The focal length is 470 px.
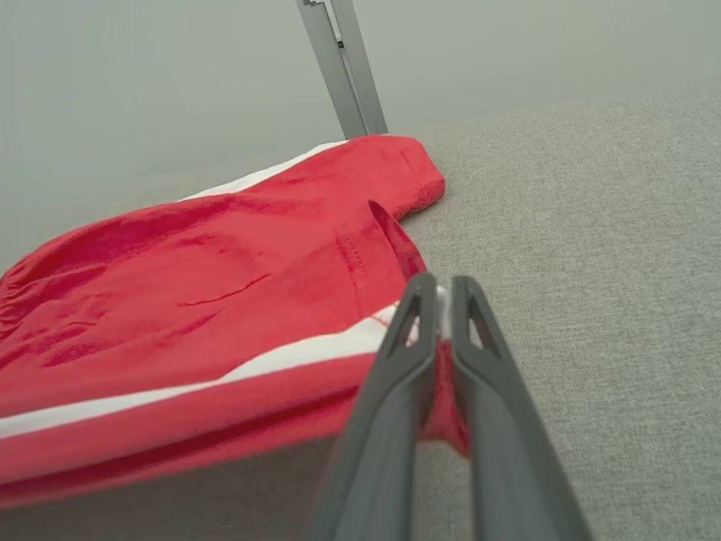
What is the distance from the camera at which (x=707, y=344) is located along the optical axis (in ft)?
0.585

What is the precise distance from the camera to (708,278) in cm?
20.2

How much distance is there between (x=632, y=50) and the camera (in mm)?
620

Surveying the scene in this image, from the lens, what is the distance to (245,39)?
2.377ft

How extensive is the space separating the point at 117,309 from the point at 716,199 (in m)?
0.355

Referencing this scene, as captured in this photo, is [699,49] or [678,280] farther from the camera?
[699,49]

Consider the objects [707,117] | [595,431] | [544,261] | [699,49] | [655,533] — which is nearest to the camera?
[655,533]

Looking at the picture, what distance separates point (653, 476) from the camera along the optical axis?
0.498 ft

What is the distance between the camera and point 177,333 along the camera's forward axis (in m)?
0.248

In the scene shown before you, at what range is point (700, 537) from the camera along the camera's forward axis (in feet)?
0.442

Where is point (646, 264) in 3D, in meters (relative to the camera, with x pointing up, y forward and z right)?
(0.003, 0.219, 0.144)

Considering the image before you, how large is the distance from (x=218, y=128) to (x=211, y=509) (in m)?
0.730

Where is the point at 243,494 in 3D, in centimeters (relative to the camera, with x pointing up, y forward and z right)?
(-9.1, 20.3, -4.6)

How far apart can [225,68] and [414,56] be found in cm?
29.8

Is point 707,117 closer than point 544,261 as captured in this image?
No

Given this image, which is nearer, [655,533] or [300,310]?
[655,533]

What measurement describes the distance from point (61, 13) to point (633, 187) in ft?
2.815

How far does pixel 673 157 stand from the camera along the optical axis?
0.922 feet

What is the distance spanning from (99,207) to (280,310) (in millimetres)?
376

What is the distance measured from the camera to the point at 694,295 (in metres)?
0.197

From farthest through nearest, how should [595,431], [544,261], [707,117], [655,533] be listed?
1. [707,117]
2. [544,261]
3. [595,431]
4. [655,533]

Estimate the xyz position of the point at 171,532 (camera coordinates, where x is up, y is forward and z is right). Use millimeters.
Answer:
(-105, 204, -75)

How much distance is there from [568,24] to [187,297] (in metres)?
0.630
